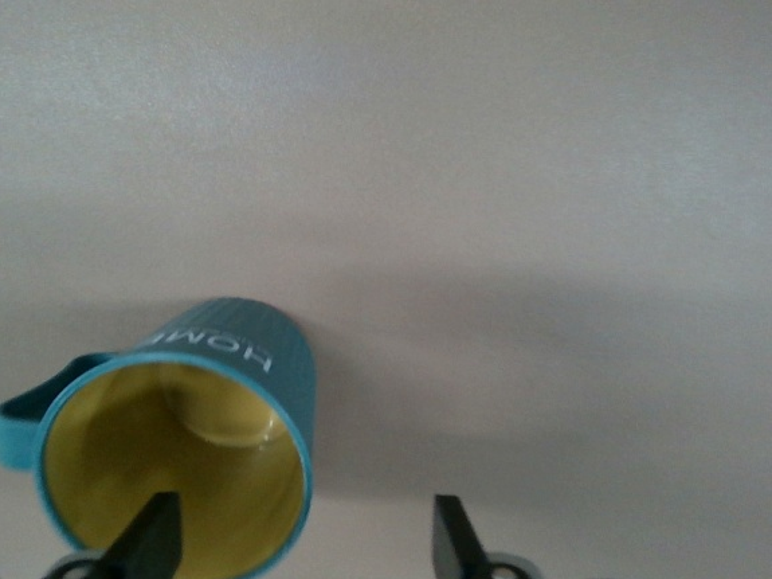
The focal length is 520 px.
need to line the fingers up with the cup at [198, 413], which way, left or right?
Left.
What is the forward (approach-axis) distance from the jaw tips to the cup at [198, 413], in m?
Approx. 0.089 meters.
